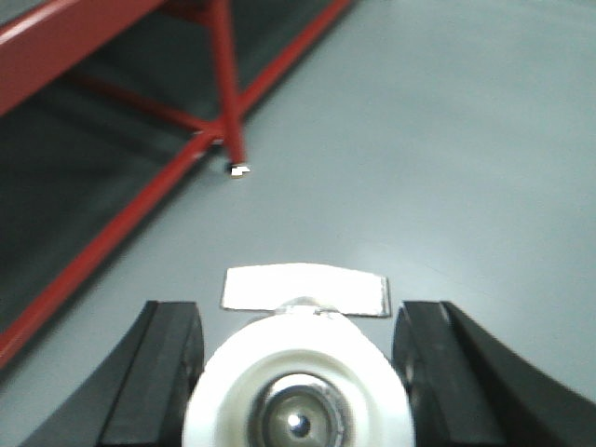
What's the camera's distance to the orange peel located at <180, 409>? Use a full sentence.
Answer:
I can't find the orange peel in this picture.
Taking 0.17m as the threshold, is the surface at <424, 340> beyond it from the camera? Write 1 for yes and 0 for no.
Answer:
0
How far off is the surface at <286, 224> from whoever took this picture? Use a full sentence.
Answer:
Along the camera's viewing axis, the surface at <286, 224> is 1.44m out.
